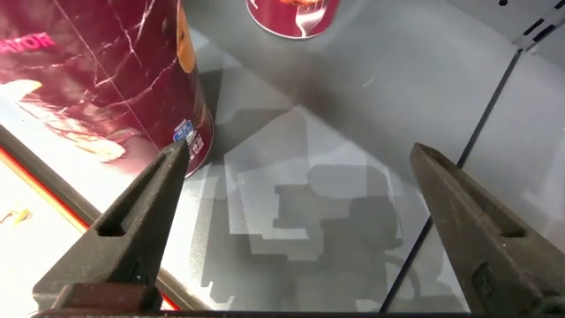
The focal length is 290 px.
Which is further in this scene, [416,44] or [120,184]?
[416,44]

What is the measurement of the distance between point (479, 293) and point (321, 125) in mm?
134

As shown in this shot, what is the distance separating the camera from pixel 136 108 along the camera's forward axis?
0.10 meters

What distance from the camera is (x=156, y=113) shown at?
4.30 inches

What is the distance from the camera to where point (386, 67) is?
8.64 inches

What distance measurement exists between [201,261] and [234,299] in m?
0.03

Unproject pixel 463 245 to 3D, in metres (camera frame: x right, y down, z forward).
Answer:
(0.055, 0.026, 0.087)

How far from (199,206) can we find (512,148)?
0.22 m

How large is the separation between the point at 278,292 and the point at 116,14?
0.14 m

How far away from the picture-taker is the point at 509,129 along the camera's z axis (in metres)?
0.21

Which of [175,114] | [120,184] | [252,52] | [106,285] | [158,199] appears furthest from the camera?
[252,52]

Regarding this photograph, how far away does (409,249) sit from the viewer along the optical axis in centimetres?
17.4

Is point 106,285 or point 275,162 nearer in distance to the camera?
point 106,285

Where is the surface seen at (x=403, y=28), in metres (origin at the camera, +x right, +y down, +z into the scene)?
(0.099, -0.106, 0.233)

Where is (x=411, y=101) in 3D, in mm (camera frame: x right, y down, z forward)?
(96, -42, 211)

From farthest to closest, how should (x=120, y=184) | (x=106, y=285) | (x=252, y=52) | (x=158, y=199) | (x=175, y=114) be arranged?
(x=252, y=52)
(x=120, y=184)
(x=175, y=114)
(x=158, y=199)
(x=106, y=285)

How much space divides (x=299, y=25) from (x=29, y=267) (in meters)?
0.22

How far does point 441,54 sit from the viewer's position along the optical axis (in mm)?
228

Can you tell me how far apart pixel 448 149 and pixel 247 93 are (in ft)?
0.48

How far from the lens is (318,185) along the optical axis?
18.1 centimetres

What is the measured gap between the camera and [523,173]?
20.2cm

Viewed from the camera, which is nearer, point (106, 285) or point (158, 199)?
point (106, 285)

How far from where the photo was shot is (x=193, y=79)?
122 millimetres
